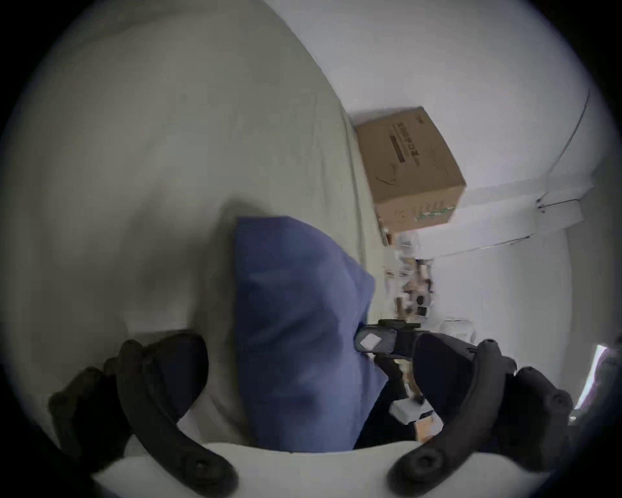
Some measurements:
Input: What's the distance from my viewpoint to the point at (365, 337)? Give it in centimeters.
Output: 21.2 centimeters
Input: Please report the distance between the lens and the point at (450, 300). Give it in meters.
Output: 2.133 meters
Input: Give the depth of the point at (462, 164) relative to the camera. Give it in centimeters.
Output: 120.0 centimeters
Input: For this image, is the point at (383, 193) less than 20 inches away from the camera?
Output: no
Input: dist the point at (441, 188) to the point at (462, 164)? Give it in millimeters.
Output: 1053 millimeters
